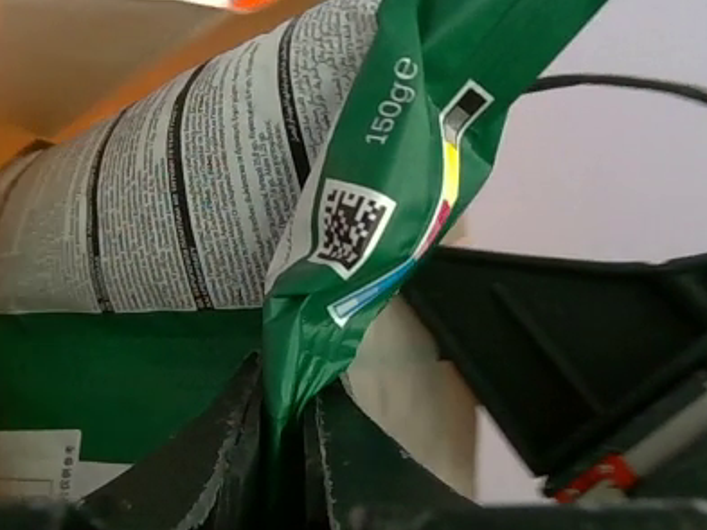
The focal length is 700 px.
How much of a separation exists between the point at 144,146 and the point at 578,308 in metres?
0.123

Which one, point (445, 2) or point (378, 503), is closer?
point (378, 503)

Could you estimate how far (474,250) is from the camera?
213mm

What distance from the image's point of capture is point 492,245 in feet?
2.179

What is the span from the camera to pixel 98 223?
6.43 inches

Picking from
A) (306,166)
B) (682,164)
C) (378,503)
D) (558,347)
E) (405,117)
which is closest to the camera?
(378,503)

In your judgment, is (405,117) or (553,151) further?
(553,151)

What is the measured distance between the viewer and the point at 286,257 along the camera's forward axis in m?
0.116

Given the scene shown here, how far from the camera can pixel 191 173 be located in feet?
0.488

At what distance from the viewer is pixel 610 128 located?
626 mm

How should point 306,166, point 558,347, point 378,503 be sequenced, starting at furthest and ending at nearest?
point 558,347
point 306,166
point 378,503

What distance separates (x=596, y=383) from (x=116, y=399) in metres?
0.123

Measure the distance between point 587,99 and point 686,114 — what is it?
83 millimetres

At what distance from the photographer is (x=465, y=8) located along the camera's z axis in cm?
11.9

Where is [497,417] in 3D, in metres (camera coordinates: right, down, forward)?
(0.039, 0.042, 0.194)

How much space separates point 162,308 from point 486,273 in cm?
9.8

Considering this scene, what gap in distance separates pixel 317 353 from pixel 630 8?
618 millimetres

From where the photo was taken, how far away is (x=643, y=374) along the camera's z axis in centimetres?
18.6

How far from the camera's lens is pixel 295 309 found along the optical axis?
11.1cm

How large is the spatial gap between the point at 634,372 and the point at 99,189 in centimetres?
14.4

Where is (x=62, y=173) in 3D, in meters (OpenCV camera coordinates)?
(-0.076, -0.024, 0.179)

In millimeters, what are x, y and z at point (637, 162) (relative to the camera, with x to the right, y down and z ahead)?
(248, -90, 617)
